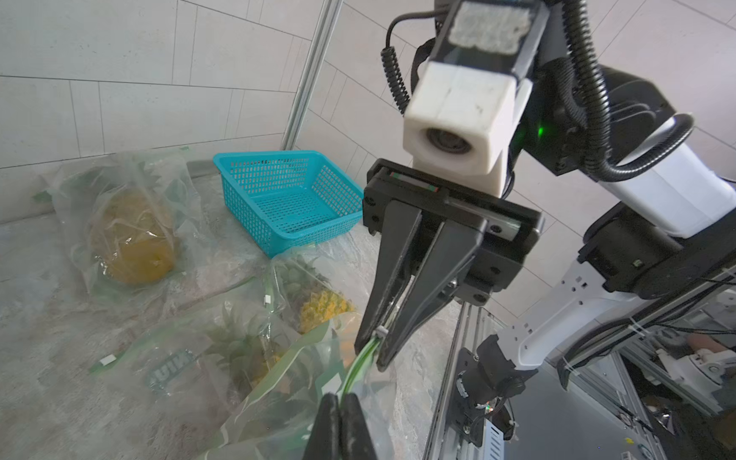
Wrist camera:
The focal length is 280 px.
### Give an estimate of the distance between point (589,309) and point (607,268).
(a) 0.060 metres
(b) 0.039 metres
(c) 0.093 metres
(a) 0.060 metres

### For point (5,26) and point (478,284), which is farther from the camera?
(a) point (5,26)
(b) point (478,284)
(a) point (5,26)

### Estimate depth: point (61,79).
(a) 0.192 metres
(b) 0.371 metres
(b) 0.371 metres

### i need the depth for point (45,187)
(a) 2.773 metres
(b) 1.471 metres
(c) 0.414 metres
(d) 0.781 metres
(c) 0.414 metres

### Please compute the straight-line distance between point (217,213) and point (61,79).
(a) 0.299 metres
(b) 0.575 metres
(a) 0.299 metres

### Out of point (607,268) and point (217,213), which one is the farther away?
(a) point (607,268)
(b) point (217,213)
(b) point (217,213)

